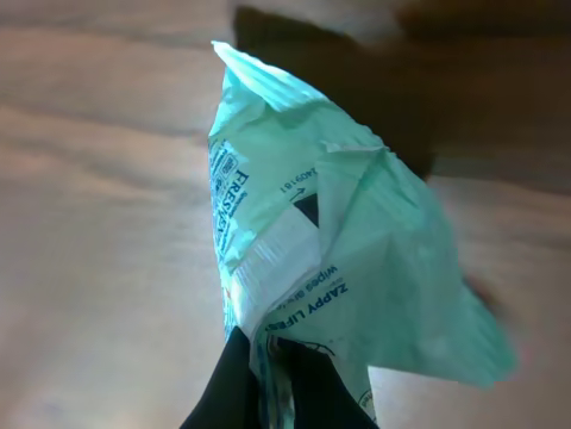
Point <451, 308> and point <12, 63>: distance (inches)? Round it. Answer in JSON.
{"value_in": 5}

whats closer to the camera point <62, 186> or point <206, 155>
Answer in JSON.
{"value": "point <206, 155>"}

If you measured straight from point <62, 186> to point <399, 340> with a ruler, what would you get (inches)? Round it. Answer in JSON.
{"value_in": 5}

Does the gap between the lens and point <451, 308> exceed 6.2 inches? Answer in JSON.
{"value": false}

distance from point <206, 155> to point <544, 403> (inches)? Round it. Answer in JSON.
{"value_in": 5}

